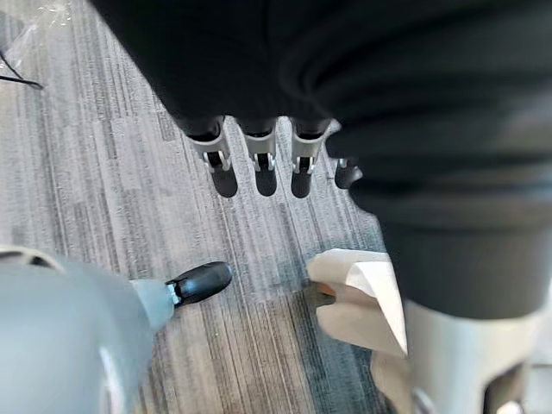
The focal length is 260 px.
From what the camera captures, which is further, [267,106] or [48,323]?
[48,323]

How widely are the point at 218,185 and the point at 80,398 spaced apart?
0.153m

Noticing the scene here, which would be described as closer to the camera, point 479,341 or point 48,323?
point 479,341

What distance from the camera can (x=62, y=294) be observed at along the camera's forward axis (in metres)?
0.174

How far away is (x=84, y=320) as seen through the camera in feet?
0.573

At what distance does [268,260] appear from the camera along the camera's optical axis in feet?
1.938

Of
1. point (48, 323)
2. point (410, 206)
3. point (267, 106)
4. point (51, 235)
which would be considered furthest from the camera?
point (51, 235)

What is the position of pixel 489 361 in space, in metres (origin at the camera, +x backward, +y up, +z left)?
(-0.065, -0.036, -0.051)

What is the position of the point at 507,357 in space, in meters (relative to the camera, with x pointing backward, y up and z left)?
(-0.063, -0.035, -0.055)

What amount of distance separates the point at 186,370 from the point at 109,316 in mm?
410

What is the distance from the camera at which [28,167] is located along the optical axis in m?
0.549

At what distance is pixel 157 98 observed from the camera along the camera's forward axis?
61.3cm

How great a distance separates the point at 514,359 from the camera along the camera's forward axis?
6.4 centimetres

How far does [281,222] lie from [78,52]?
617 mm

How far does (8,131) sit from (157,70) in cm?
74.8

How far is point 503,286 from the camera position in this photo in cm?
5.8

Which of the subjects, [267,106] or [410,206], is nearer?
[410,206]

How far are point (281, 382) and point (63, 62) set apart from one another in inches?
34.04

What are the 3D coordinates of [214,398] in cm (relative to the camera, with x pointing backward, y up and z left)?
(-52.9, -37.1, 14.0)

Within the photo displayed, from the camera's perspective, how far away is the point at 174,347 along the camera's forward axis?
53.4 centimetres

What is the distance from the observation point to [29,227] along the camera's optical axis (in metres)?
0.532

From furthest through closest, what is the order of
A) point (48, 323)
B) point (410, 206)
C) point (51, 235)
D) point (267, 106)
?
point (51, 235)
point (48, 323)
point (267, 106)
point (410, 206)

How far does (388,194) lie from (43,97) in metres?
0.799
